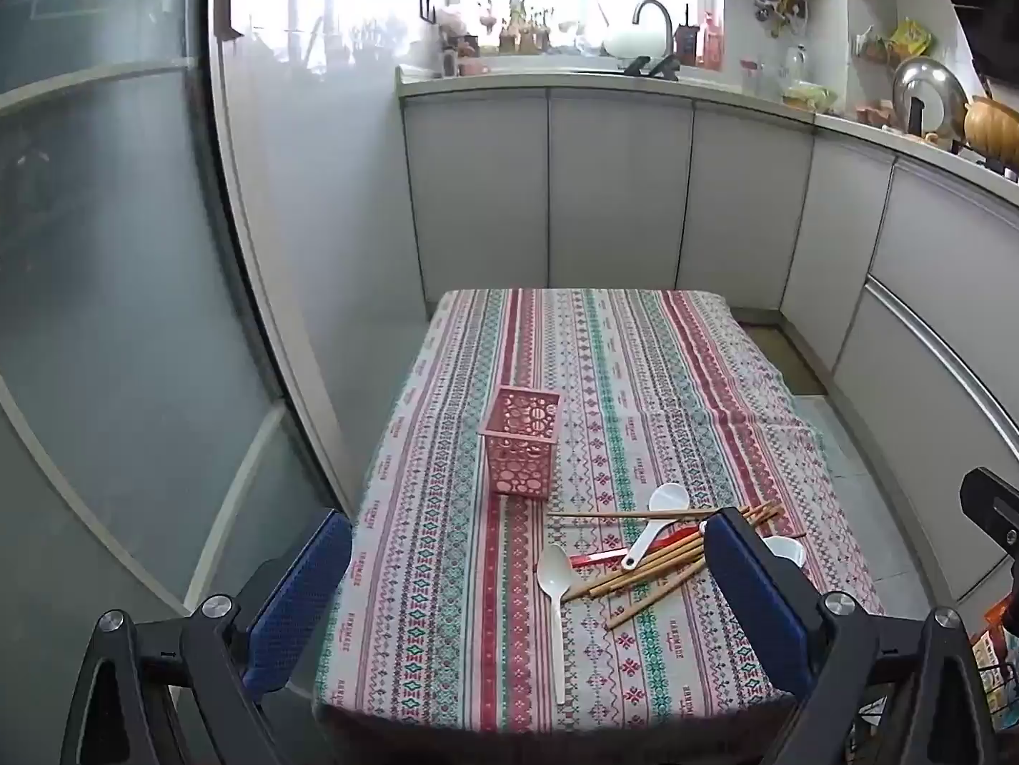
Is the pink lattice basket near (x=529, y=465)'s width bigger than 60 mm? (yes/no)
Yes.
longest dimension the pink lattice basket near (x=529, y=465)
121 mm.
So how far is the long wooden stick near (x=629, y=613) from the pink lattice basket near (x=529, y=465)?
185 mm.
Distance of the pink lattice basket near (x=529, y=465) from the lens?
457 mm.
